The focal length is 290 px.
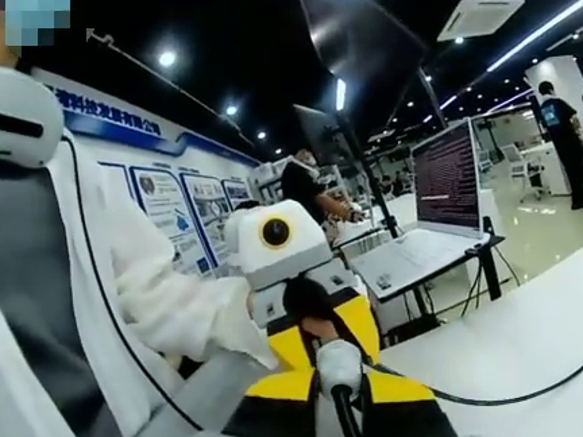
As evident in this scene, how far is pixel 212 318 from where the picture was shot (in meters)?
0.316

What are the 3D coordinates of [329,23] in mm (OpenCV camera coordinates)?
(68, -480, 574)

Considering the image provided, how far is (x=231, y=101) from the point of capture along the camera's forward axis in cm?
354.7

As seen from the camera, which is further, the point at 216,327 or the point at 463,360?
the point at 463,360

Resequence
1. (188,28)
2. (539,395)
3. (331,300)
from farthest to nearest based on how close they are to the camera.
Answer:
1. (188,28)
2. (539,395)
3. (331,300)

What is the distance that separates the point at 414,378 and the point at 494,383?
0.481 feet

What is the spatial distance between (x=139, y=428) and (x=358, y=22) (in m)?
0.689

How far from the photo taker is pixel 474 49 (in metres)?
3.201

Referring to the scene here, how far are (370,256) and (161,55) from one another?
2633 mm

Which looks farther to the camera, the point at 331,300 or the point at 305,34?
the point at 305,34

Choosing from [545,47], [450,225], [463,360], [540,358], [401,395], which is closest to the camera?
[401,395]

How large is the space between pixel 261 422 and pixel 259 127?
4805mm

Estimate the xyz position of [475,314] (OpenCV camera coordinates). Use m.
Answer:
(0.376, 0.197, 0.473)

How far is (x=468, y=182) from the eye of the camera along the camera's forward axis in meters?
0.492

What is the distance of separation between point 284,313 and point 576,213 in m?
3.562

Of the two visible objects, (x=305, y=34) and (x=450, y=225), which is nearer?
(x=450, y=225)

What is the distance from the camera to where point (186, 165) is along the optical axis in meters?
2.871

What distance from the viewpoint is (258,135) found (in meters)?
4.788

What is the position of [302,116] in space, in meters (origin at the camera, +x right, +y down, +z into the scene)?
(0.047, -0.567, 1.515)

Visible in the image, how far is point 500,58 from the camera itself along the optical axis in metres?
3.322

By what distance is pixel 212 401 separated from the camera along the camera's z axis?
24.4 cm

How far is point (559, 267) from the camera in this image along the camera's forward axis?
429 mm

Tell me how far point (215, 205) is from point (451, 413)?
3086 millimetres
